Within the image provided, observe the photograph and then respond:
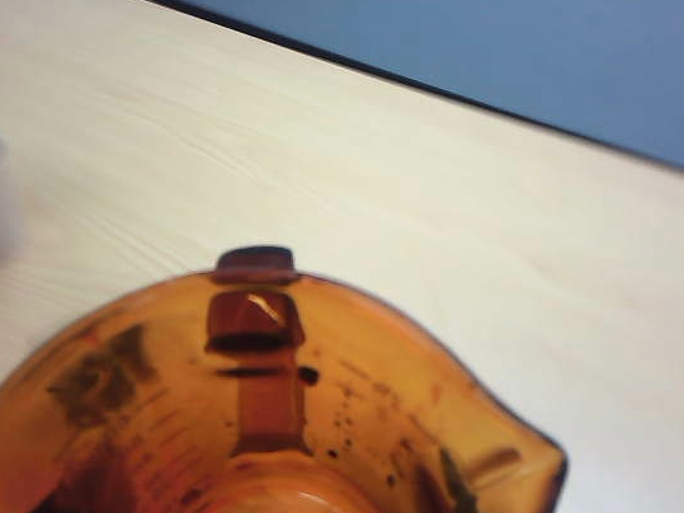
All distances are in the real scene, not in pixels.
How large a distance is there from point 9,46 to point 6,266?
37.9cm

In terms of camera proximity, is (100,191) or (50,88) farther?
(50,88)

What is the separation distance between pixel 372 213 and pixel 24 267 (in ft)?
0.941

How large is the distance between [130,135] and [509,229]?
0.379 m

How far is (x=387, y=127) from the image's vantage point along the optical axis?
0.596 metres

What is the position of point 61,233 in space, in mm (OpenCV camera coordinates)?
(-235, -20, 480)

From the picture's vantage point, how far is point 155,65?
66.6 centimetres

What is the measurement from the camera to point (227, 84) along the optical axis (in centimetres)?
64.3

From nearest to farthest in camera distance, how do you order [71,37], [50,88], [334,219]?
[334,219] → [50,88] → [71,37]

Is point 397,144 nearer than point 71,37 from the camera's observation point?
Yes

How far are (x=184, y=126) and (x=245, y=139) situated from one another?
0.068 meters

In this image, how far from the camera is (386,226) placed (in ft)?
1.632

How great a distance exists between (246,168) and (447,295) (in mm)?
227

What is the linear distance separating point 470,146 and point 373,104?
11.8 cm

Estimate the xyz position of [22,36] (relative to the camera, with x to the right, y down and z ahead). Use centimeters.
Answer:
(-39.8, -27.4, 70.2)

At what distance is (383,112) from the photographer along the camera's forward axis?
2.013 feet

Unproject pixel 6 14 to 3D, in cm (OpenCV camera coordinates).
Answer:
(-44.1, -31.8, 74.0)

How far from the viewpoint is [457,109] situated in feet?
2.037

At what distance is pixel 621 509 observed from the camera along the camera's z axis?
0.343m

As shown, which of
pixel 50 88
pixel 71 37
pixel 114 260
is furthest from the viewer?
pixel 71 37

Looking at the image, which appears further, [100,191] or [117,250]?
[100,191]

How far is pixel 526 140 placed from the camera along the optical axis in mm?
586

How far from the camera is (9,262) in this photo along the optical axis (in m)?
0.454
